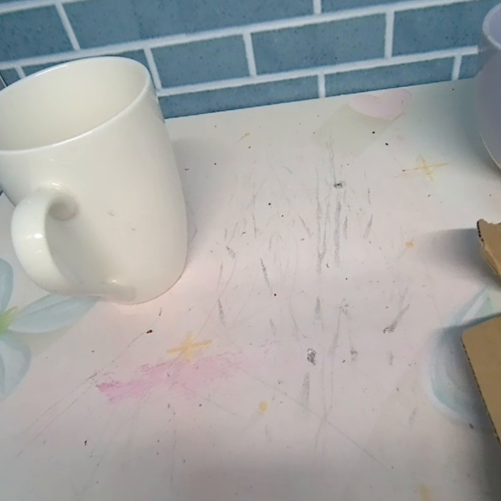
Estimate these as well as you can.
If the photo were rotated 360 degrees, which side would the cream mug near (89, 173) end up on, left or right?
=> Left
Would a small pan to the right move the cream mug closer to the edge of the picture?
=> Yes
